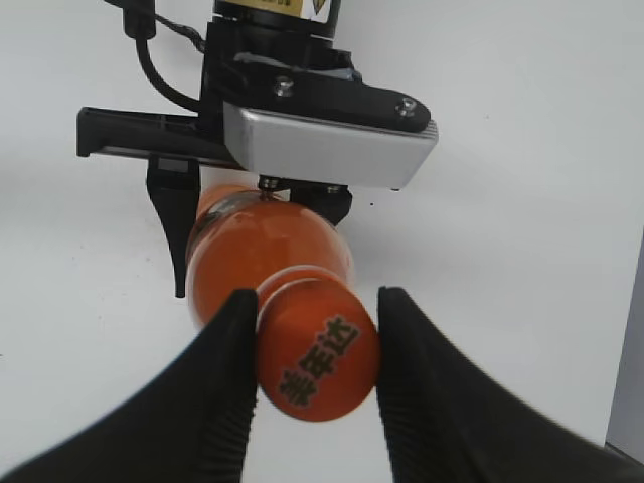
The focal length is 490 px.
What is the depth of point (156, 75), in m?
0.226
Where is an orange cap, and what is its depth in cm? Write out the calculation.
Pixel: (318, 342)
Edge pixels: (318, 279), (318, 421)
Apparent size = 421 - 279 = 142 px
Physical size: about 3.1 cm
Depth = focal length * physical size / apparent size = 490 * 3.1 / 142 = 10.7 cm
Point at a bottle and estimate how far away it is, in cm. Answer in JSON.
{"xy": [260, 242], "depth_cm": 15.9}
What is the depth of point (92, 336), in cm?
32.5
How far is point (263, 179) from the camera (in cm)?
22.0
